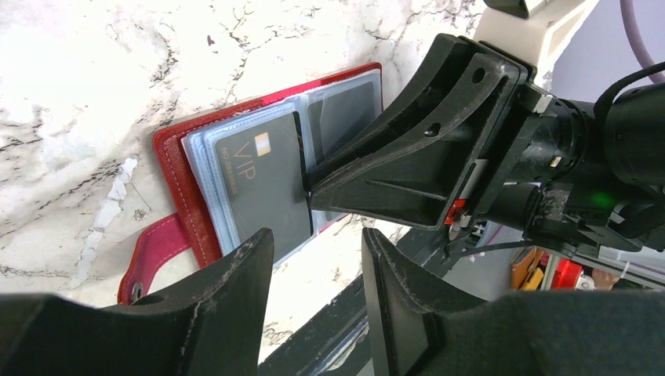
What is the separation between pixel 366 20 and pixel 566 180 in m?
0.169

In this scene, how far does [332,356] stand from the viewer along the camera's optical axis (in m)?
0.309

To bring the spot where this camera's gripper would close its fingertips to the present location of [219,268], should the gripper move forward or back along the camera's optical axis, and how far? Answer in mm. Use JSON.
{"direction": "back", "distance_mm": 54}

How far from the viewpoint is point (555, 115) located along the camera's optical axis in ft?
0.633

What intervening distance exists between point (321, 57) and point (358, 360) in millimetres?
292

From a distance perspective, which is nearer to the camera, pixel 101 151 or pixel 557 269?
pixel 101 151

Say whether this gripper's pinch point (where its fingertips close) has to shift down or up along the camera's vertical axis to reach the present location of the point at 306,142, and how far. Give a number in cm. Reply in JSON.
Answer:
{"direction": "up", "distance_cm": 4.8}

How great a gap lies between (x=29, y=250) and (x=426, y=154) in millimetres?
182

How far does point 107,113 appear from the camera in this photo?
13.2cm

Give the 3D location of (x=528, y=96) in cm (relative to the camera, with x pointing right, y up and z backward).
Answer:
(9.0, 4.4, -15.7)

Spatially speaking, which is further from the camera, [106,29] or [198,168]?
[198,168]

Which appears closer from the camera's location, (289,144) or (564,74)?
(289,144)

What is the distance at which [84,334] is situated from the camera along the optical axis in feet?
0.131

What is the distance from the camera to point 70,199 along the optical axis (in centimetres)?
13.1

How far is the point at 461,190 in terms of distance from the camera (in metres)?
0.194

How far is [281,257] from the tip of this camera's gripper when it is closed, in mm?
72

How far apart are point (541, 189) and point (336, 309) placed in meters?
0.288

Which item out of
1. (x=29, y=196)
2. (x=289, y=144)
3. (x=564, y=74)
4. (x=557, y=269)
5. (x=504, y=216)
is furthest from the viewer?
(x=557, y=269)

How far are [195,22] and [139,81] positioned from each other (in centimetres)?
3.5

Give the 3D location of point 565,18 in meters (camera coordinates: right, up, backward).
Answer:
(0.108, 0.082, -0.158)

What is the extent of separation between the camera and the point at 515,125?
0.563 feet

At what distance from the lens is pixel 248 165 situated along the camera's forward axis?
0.175 metres

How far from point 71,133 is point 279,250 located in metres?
0.120

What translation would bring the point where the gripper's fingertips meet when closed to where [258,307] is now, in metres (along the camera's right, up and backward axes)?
(-0.019, -0.021, 0.033)

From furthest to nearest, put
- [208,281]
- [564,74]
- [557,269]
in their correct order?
[557,269] → [564,74] → [208,281]

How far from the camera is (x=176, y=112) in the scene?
0.151 m

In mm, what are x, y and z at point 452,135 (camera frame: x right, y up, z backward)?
(60, 29, -175)
